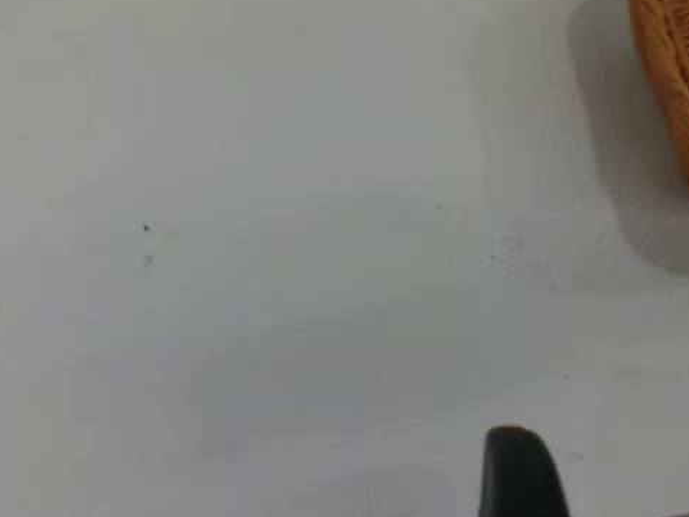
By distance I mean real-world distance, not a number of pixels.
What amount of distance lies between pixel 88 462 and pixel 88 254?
117 mm

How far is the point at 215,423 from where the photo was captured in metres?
0.423

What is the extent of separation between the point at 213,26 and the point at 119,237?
16.1 centimetres

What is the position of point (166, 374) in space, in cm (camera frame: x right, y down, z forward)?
(-8.8, 5.8, 43.8)

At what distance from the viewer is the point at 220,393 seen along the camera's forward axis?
43.1 centimetres

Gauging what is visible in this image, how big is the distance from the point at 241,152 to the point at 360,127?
70 millimetres

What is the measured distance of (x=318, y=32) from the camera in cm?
55.8

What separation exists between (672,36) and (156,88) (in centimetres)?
28.9

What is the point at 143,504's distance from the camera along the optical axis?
1.322ft

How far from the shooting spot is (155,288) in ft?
1.526

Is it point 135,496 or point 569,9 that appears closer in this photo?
point 135,496

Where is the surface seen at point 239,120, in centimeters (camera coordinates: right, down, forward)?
(-6.2, -8.1, 52.2)

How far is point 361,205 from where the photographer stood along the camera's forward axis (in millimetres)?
487

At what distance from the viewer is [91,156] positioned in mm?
510

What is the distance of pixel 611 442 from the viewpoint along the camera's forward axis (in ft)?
1.339

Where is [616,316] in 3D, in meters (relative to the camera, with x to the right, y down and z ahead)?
(0.136, 0.029, 0.443)

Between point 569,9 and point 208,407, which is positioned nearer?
point 208,407

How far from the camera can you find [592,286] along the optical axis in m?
0.453

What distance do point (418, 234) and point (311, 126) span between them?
0.097m

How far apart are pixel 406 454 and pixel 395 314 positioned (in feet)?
0.246
